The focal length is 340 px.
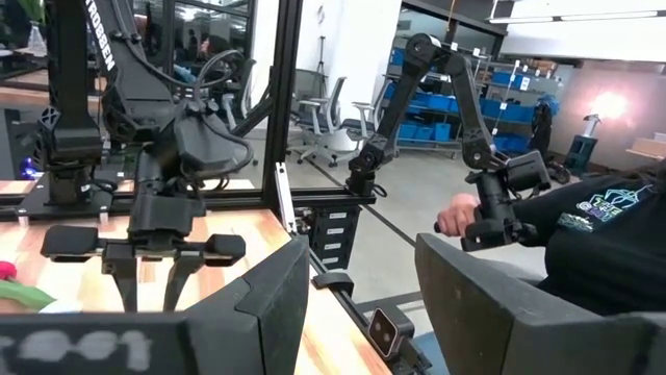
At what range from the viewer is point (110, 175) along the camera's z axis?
0.652 m

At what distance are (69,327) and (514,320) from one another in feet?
0.209

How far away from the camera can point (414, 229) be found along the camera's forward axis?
9.227ft

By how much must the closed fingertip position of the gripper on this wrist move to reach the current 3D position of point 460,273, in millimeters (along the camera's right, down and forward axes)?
(18, 0, -33)

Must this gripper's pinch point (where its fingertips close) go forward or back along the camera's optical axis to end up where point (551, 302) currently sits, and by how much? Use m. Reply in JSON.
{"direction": "back", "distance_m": 0.047}

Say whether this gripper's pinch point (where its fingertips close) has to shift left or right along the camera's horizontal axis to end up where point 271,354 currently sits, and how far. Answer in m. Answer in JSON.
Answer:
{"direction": "left", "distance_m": 0.022}

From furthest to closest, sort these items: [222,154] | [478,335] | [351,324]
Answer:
[351,324] → [222,154] → [478,335]

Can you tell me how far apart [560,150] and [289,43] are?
17.150ft

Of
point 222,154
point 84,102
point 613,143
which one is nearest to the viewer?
point 222,154

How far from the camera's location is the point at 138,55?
41.3 cm

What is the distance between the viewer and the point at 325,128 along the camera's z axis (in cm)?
398.2

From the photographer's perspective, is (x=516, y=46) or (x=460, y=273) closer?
(x=460, y=273)

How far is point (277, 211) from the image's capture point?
28.59 inches

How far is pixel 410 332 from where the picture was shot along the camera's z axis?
380 millimetres

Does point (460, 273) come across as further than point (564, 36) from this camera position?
No

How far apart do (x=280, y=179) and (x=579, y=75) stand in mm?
5328

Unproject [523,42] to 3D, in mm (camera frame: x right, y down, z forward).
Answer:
(2612, -2053, 4616)

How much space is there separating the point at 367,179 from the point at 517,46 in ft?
16.272

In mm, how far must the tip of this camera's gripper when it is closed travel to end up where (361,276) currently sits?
2011

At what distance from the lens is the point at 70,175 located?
0.552m

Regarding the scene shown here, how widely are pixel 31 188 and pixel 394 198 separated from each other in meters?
3.054

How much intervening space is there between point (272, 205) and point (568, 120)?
5.238 meters

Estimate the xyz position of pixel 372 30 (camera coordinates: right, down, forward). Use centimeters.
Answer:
(42.8, -185.9, 390.4)

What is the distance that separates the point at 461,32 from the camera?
4858mm

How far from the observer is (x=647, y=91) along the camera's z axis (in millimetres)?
4058

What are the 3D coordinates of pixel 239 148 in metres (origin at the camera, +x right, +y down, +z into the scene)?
(-0.104, -0.046, 0.368)

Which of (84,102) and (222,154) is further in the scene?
(84,102)
